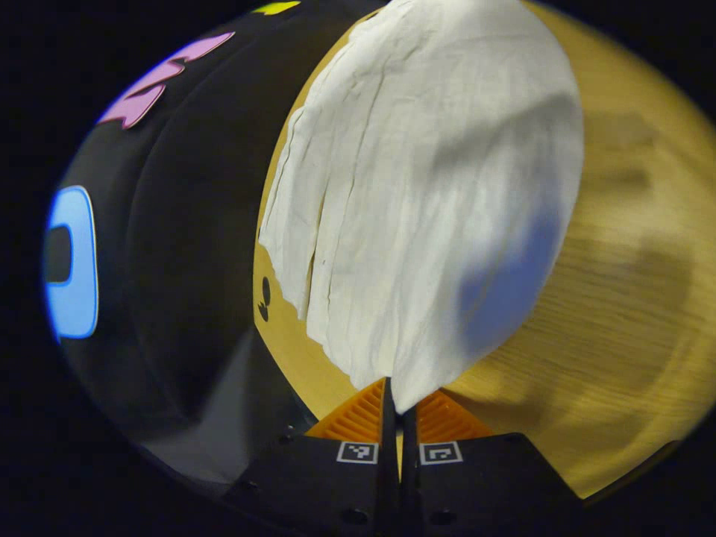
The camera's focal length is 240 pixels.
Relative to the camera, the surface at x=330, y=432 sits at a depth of 0.072 metres.
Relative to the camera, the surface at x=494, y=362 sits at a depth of 0.084 metres.
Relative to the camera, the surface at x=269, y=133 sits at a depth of 0.413 metres.
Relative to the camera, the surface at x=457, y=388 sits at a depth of 0.099 metres.
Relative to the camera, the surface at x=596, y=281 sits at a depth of 0.050 metres.
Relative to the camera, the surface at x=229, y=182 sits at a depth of 0.395 metres.
